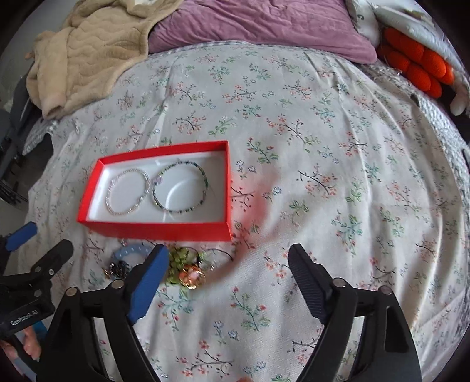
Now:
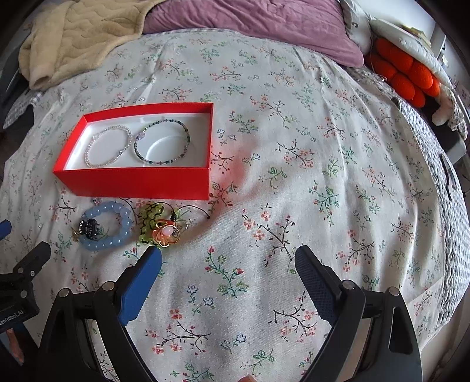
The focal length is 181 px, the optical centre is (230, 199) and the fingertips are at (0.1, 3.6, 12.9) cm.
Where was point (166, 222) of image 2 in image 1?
[192, 268]
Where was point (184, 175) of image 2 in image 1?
[205, 228]
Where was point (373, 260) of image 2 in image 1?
[393, 287]
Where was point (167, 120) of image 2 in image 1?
[183, 163]
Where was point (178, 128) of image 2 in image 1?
[195, 170]
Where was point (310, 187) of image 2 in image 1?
[333, 218]
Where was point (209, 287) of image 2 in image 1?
[234, 322]
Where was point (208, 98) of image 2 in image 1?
[223, 125]
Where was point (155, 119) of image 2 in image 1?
[171, 161]
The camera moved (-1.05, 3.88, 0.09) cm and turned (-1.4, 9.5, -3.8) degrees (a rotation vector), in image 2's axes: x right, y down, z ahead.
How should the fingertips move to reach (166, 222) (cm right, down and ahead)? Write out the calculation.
Same point in image 1: (192, 268)
Lens distortion: small
With the camera's turn undone = (192, 268) rotated by (1.4, -9.5, 3.8) degrees = (155, 263)
Shift in y = 263 - 222 = 41 px
Pixels from centre = 263 - 199 = 64 px
Depth = (focal length × move down - pixels from centre × move ahead) / shift = (181 × 3.88 - 64 × 0.09) / 41 = (702.28 - 5.76) / 41 = 696.52 / 41 = 17.0 cm
Right of the camera ≈ -6.3 cm
Down from the camera ≈ 2.3 cm
From the fingertips = (right, down, depth) - fingertips = (-6.3, 2.3, 17.0) - (0.1, 3.6, 12.9) = (-6.4, -1.3, 4.1) cm
Would the fingertips close on that exact spot? no
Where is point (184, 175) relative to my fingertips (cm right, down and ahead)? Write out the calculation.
Same point in image 1: (205, 228)
Lens distortion: small
With the camera's turn undone = (205, 228) rotated by (1.4, -9.5, 3.8) degrees = (172, 222)
Shift in y = 222 - 175 = 47 px
Pixels from centre = 222 - 199 = 23 px
Depth = (focal length × move down - pixels from centre × move ahead) / shift = (181 × 3.88 - 23 × 0.09) / 47 = (702.28 - 2.07) / 47 = 700.21 / 47 = 14.9 cm
Right of the camera = (x - centre x) × depth / focal length = (184 - 230) × 14.9 / 181 = -3.8 cm
Down from the camera = (y - centre y) × depth / focal length = (175 - 199) × 14.9 / 181 = -2.0 cm
From the fingertips = (right, down, depth) - fingertips = (-3.8, -2.0, 14.9) - (0.1, 3.6, 12.9) = (-3.9, -5.6, 2.0) cm
Would the fingertips close on that exact spot? no
